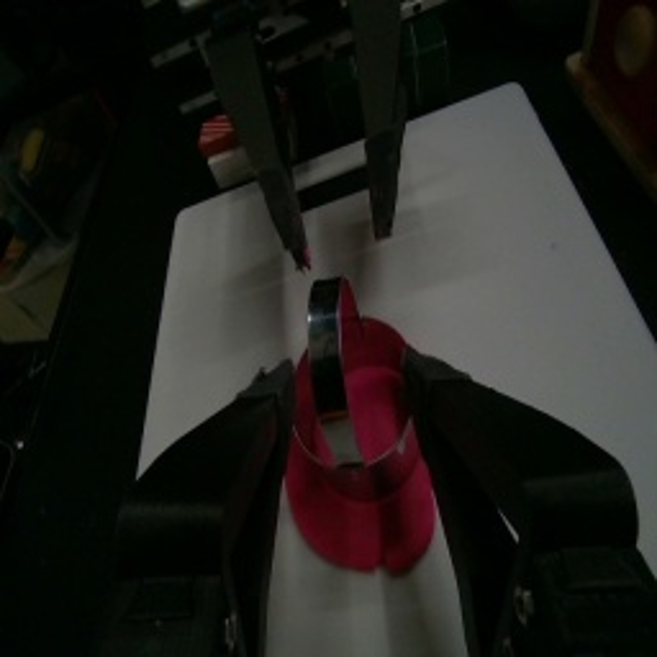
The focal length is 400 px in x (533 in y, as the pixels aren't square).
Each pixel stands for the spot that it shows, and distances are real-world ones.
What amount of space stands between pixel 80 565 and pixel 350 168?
261 millimetres

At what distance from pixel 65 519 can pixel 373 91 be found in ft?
0.82

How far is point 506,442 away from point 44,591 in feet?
0.84

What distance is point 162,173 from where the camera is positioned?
39.1cm

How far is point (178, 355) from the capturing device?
0.894ft

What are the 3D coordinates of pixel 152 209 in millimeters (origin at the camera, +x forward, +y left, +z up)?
(368, 160, 83)

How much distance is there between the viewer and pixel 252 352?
0.25 m

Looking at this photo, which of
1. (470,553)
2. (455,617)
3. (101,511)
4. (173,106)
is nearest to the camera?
(470,553)

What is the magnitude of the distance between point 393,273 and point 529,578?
187 millimetres

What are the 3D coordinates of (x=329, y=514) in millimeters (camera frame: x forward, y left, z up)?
(187, -2, -65)

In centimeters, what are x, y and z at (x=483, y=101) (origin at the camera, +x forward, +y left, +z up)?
(29.7, -11.8, 12.7)

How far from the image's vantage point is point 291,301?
264mm

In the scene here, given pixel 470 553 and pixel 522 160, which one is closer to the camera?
pixel 470 553

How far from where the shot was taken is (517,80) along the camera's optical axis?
298 mm

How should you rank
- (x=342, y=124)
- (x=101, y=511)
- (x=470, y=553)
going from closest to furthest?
(x=470, y=553)
(x=101, y=511)
(x=342, y=124)

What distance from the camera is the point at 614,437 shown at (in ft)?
0.56

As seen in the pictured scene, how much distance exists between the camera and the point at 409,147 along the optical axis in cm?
29.8

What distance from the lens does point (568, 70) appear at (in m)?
0.28

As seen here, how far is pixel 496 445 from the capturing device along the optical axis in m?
0.08

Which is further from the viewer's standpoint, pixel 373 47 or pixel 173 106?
pixel 173 106

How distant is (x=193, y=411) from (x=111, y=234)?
0.651 feet

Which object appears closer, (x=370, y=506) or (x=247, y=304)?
(x=370, y=506)

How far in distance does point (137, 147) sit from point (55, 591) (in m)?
0.34
